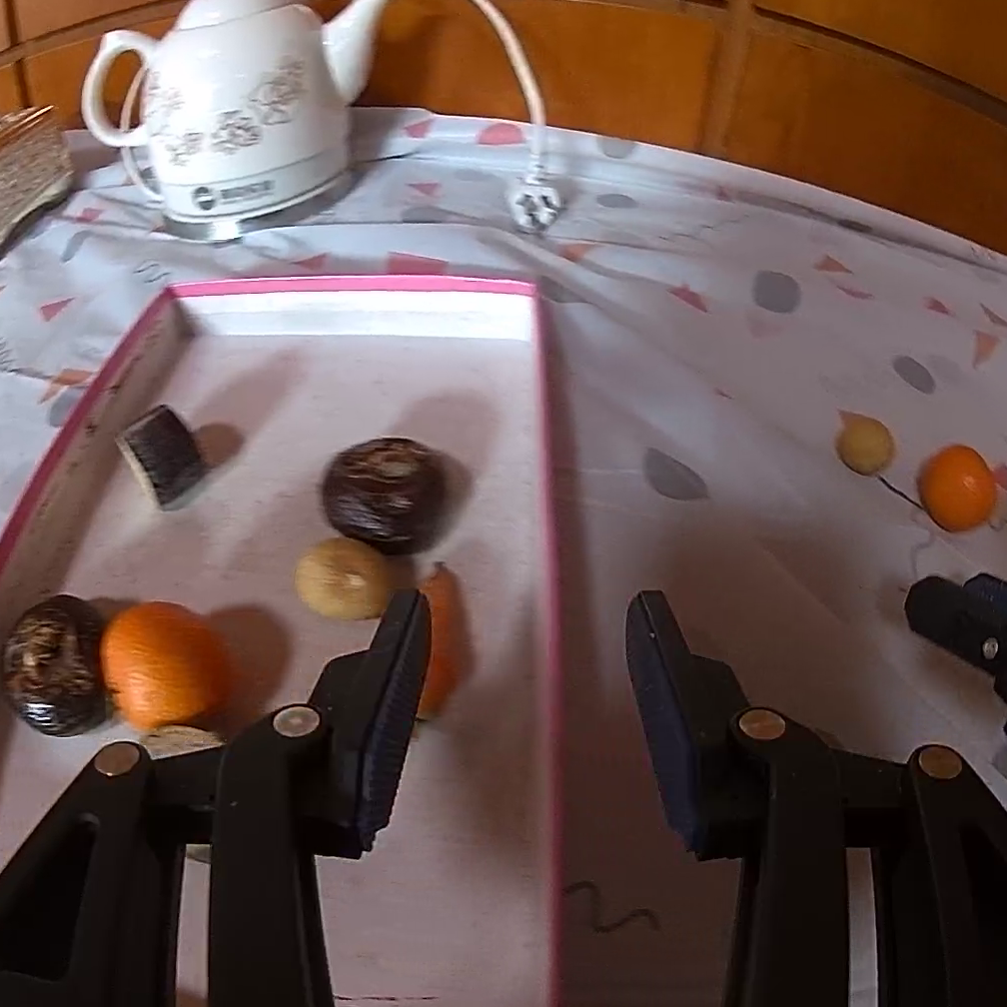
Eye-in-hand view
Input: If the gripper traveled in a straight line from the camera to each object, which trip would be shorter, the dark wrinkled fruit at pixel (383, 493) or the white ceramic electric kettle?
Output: the dark wrinkled fruit
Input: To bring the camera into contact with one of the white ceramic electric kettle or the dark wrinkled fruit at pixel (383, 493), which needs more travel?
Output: the white ceramic electric kettle
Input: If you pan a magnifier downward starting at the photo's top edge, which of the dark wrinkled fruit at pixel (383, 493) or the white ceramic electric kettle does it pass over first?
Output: the white ceramic electric kettle
